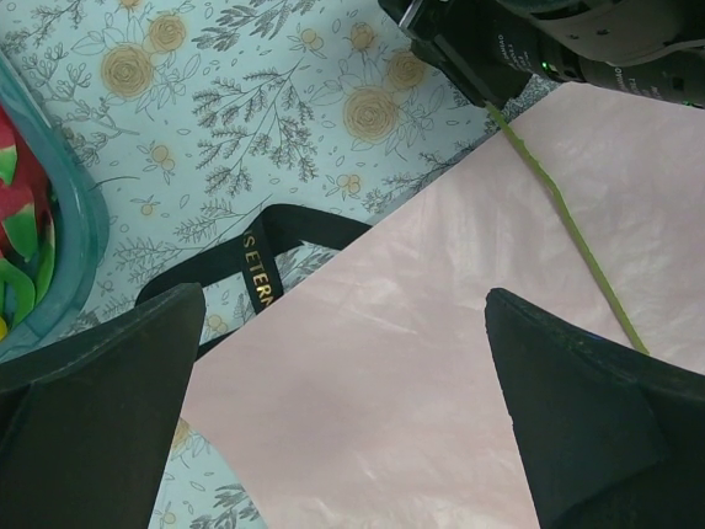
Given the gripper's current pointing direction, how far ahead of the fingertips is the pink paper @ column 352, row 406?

Around 0.051 m

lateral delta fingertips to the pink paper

0.005 m to the right

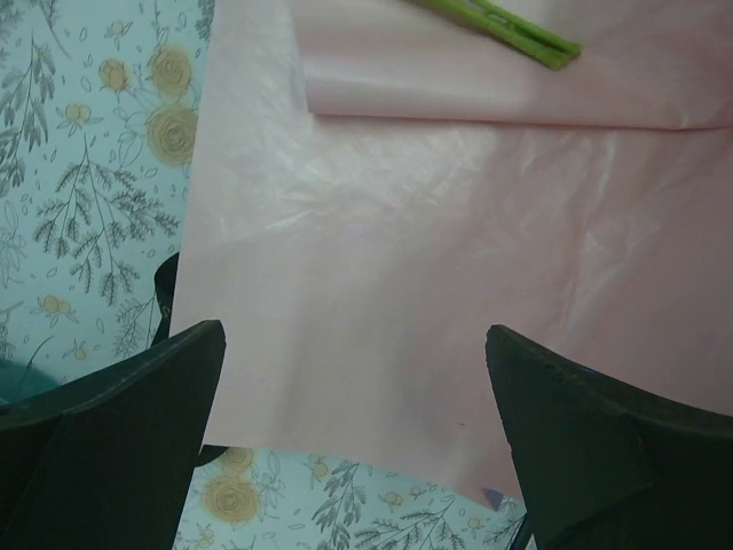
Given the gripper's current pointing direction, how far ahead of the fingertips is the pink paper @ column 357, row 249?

Around 0.131 m

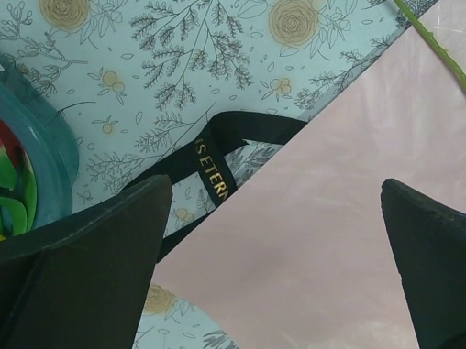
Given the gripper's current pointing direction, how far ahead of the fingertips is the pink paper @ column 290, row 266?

Around 0.042 m

